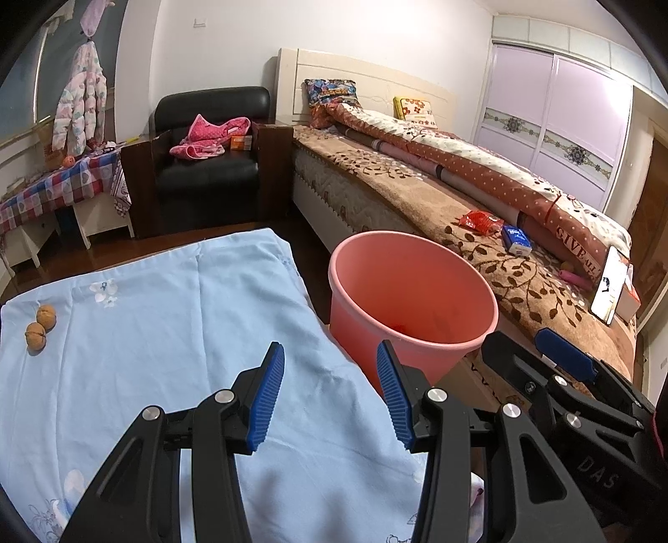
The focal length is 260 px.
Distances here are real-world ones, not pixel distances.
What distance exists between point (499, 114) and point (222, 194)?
2.893 m

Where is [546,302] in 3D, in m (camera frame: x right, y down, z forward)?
(0.368, 0.032, 0.328)

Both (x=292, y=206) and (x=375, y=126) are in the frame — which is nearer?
(x=375, y=126)

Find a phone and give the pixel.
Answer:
(609, 287)

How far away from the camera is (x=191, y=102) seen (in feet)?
3.806

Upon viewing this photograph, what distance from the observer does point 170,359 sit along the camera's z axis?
0.210m

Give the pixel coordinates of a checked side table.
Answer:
(50, 192)

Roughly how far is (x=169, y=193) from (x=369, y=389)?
1.307m

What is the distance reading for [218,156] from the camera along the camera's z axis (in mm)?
1178

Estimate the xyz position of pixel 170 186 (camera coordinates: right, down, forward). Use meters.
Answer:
(-0.802, -0.478, 1.025)

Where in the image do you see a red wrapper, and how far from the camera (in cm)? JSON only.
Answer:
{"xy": [478, 219], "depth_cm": 47.9}

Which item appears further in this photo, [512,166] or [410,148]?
[410,148]

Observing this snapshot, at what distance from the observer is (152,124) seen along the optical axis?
118.3 cm

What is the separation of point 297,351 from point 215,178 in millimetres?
1179

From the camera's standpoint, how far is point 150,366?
0.198m

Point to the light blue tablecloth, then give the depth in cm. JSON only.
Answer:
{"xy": [158, 334], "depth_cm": 22.7}

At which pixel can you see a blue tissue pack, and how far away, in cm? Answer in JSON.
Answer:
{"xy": [515, 239], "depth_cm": 42.6}

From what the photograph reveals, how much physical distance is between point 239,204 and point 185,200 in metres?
0.297

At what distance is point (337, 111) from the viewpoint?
1.246m

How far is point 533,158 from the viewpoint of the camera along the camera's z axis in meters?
1.761

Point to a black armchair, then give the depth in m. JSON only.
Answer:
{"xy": [208, 166], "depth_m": 1.094}

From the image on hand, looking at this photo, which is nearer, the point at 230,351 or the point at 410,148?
the point at 230,351

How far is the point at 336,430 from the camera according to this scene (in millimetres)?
185
